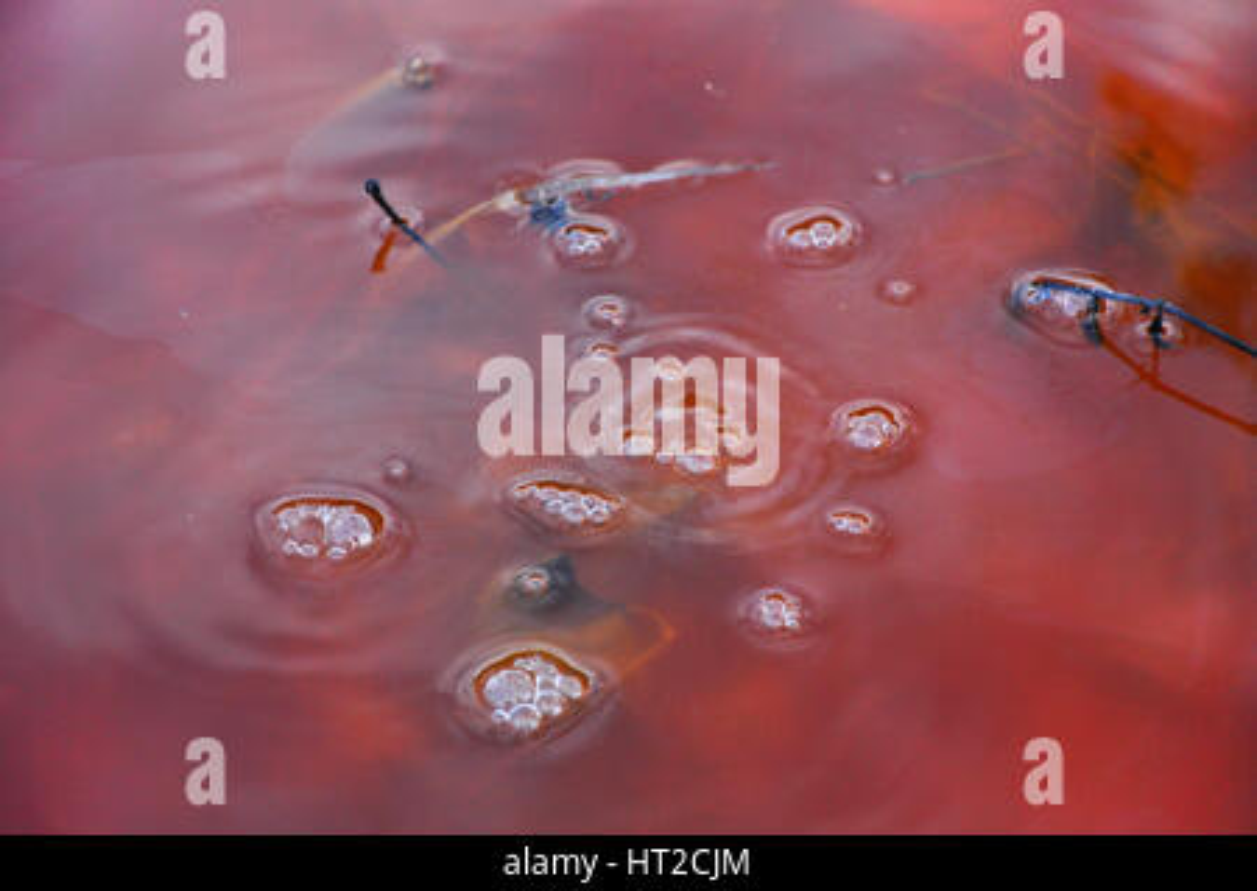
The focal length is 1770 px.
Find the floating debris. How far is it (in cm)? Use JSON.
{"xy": [560, 199], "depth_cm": 48.3}
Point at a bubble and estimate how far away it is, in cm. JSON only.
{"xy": [325, 532], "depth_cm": 42.8}
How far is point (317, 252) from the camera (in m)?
0.48
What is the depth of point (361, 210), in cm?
48.8
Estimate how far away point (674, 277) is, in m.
0.47
